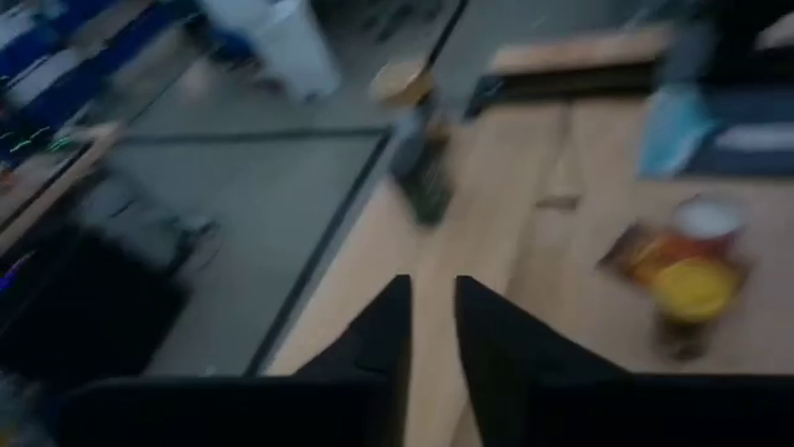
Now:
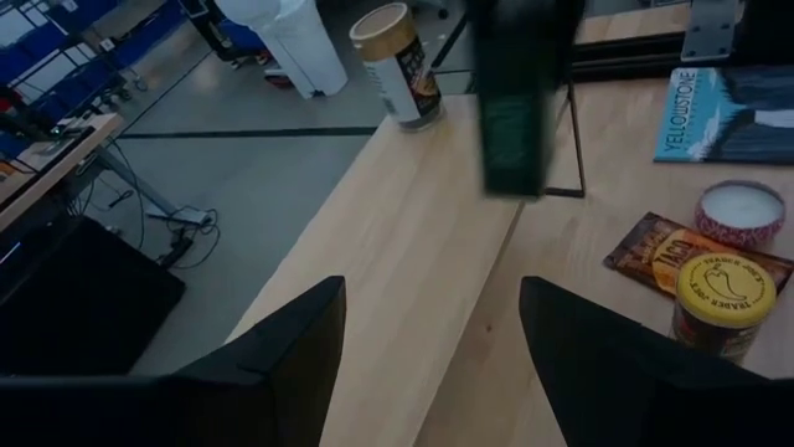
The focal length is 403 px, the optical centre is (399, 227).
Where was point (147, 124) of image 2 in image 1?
[140, 130]
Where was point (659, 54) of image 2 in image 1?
[640, 75]
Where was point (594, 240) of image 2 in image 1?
[588, 246]
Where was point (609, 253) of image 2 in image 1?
[600, 259]
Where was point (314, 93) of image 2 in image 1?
[307, 96]
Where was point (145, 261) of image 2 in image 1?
[152, 268]
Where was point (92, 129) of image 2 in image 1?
[94, 140]
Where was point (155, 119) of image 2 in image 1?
[148, 124]
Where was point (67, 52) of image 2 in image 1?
[54, 58]
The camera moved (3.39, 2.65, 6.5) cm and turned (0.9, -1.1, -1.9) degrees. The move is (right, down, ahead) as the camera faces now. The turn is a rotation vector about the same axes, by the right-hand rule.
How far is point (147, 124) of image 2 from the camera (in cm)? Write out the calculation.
Match in image 1: (140, 130)
Lens distortion: small
With the camera's turn undone = (140, 130) rotated by (-0.9, 1.1, 1.9) degrees = (155, 130)
Parallax in x = 155 - 147 = 8 px, too small to triangulate
Estimated depth ≈ 390.8 cm
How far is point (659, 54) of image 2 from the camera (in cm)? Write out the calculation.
Match in image 1: (640, 75)
Lens distortion: small
With the camera's turn undone = (640, 75) rotated by (-0.9, 1.1, 1.9) degrees = (654, 89)
Parallax in y = 89 - 54 = 35 px
Pixels from centre = 89 - 227 = -138 px
Depth = (focal length * move down - pixels from centre * move ahead) / parallax = (403 * 2.65 - (-138) * 6.5) / 35 = (1067.95 - (-897)) / 35 = 1964.95 / 35 = 56.1 cm
